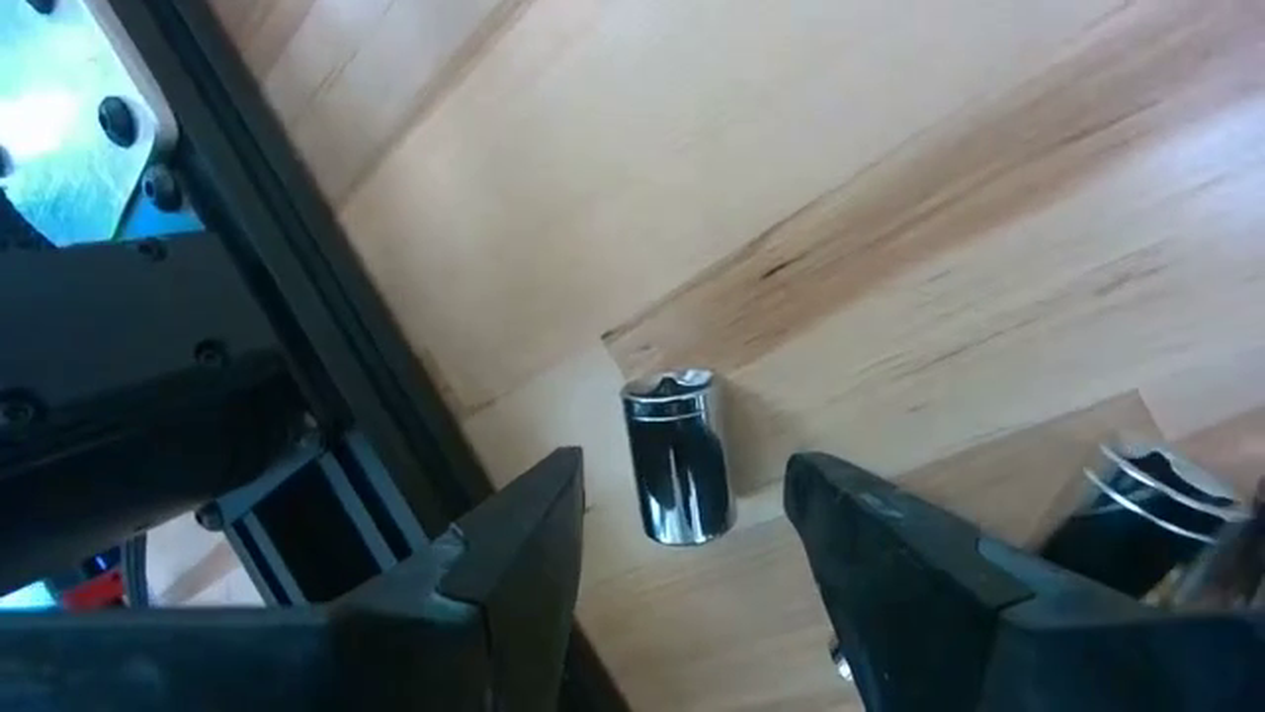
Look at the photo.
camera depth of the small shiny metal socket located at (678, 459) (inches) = 4
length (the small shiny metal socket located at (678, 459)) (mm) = 28
